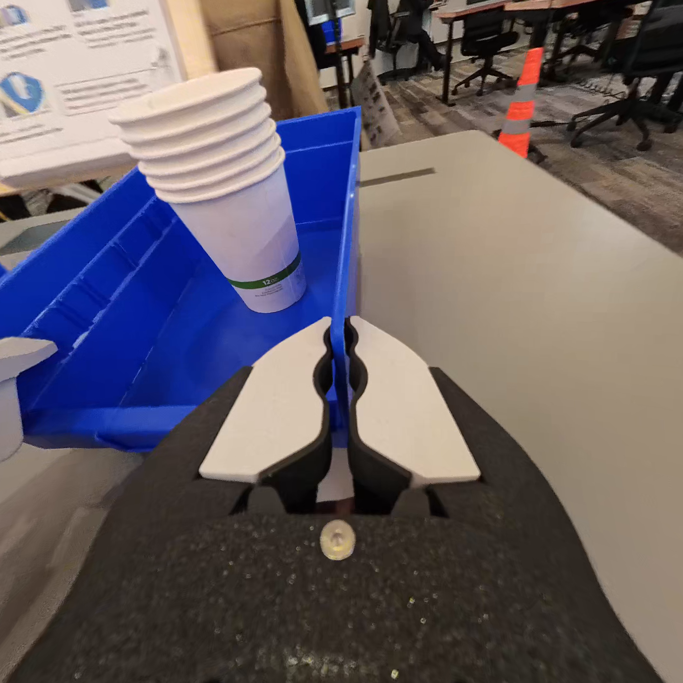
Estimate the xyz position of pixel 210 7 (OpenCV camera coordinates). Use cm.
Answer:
(-51.0, -129.5, 111.2)

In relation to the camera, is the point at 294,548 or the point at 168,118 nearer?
the point at 294,548

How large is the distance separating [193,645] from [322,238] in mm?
322

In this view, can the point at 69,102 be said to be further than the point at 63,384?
Yes

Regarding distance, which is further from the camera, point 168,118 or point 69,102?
point 69,102

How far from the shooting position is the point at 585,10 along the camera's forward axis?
163.3 centimetres

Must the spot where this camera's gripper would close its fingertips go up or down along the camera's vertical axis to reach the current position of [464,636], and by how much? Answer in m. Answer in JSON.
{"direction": "down", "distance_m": 0.050}

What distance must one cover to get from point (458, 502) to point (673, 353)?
0.25m

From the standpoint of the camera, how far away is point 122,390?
228mm

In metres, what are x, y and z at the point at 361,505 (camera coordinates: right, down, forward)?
(0.012, 0.095, 0.167)

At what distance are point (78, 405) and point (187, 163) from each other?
17.5 centimetres

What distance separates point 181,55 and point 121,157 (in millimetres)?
126

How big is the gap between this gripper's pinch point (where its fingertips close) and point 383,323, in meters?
0.13

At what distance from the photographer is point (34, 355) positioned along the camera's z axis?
16.3cm

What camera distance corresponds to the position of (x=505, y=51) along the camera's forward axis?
4.59 m

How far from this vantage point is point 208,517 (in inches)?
2.19

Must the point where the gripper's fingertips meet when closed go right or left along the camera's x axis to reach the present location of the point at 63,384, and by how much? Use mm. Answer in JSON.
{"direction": "left", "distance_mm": 183}

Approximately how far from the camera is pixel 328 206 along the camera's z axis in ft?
1.07

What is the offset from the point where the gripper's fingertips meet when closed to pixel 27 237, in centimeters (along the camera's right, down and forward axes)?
(-61.4, -19.5, 41.8)

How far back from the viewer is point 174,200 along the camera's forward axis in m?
0.17

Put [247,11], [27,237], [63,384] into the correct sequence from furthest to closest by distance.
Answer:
[247,11]
[27,237]
[63,384]

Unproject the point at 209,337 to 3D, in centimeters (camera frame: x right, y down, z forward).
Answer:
(-11.7, -0.4, 25.5)

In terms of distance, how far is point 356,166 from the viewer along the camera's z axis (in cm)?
19.0

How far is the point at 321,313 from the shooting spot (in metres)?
0.25

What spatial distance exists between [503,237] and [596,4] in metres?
2.56

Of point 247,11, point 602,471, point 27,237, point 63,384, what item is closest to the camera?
point 602,471

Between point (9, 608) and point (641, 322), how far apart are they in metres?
0.45
